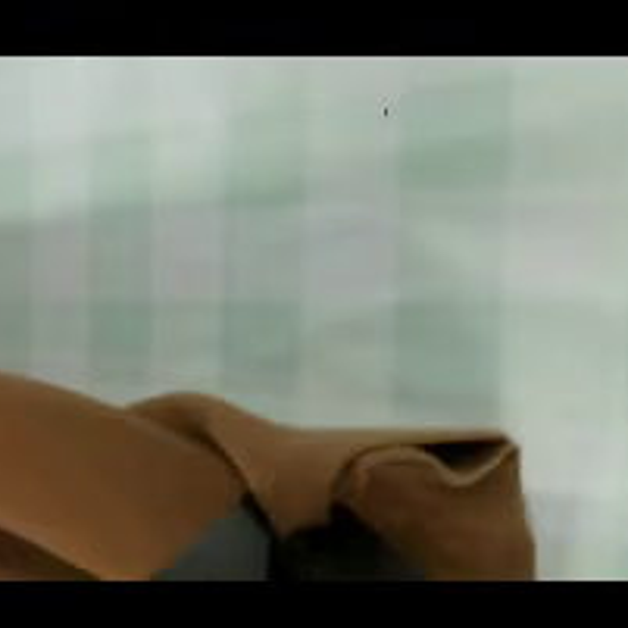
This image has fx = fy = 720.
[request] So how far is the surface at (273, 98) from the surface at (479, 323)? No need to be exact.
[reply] Around 12 centimeters, point to point.
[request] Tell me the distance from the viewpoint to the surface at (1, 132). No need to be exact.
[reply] Somewhere near 36 centimeters.
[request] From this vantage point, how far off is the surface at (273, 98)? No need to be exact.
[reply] Approximately 28 centimeters.
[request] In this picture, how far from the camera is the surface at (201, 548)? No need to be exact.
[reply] Approximately 14 centimeters.
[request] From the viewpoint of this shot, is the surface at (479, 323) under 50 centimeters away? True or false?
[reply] True
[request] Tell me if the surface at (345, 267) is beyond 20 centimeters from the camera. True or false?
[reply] True
